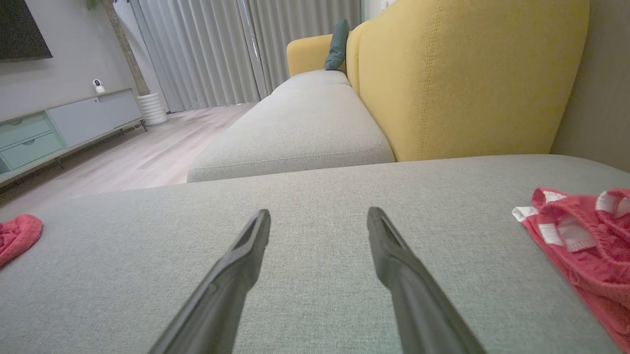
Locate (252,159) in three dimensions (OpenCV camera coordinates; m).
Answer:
(-0.159, -0.094, 0.616)

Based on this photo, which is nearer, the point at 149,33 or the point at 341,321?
the point at 341,321

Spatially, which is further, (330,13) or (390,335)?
(330,13)

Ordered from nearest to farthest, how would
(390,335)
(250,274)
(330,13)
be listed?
(250,274), (390,335), (330,13)

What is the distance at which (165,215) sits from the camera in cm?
34.1

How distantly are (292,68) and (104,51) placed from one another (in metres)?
2.137

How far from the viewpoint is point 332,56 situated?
217.2cm

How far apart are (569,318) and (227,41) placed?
4016 millimetres

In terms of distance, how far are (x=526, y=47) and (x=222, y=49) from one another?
376.3 centimetres

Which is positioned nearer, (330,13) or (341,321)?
(341,321)

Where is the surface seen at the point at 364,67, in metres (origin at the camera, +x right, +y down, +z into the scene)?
(0.238, -0.631, 1.173)

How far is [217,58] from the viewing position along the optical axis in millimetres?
3337

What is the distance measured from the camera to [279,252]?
0.243 m

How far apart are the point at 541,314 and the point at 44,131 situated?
2788mm

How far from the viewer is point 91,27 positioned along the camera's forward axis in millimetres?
2453

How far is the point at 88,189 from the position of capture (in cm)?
150.7

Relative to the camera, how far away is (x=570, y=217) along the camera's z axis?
0.192 meters

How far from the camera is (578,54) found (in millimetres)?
399

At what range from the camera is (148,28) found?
3.166m

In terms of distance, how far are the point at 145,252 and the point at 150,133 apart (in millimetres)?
2994

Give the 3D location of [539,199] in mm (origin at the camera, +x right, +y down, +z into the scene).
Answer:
(232, 3, 244)

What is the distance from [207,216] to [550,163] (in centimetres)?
49.9

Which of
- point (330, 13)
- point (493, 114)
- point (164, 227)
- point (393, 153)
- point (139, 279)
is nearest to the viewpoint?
point (139, 279)
